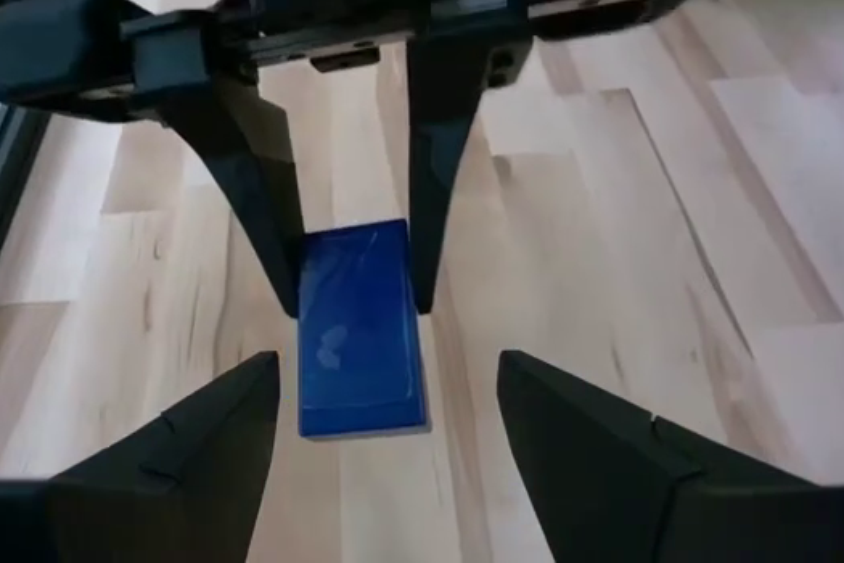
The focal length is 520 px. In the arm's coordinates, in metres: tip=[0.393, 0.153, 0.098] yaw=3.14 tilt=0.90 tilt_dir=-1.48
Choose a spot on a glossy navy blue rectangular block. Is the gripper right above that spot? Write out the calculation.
Glossy navy blue rectangular block: pixel (360, 375)
Spot straight below the gripper: (397, 410)
Offset right in the picture ~ -0.009 m
Offset up in the picture ~ 0.010 m
Picture right, in the arm's axes = (cos(yaw), sin(yaw)) = (cos(3.14), sin(3.14)) = (-1.000, 0.002)
Picture up, in the arm's axes = (-sin(yaw), cos(yaw)) = (-0.002, -1.000)
Move = offset right * picture right + offset up * picture up = -0.009 * (-1.000, 0.002) + 0.010 * (-0.002, -1.000) = (0.009, -0.010) m
New position = tip + move = (0.393, 0.153) + (0.009, -0.010) = (0.402, 0.143) m
Distance to move = sqrt(0.009**2 + (-0.010)**2) = 0.013 m
Lined up (within 0.02 m)? 0.013 < 0.02, so yes
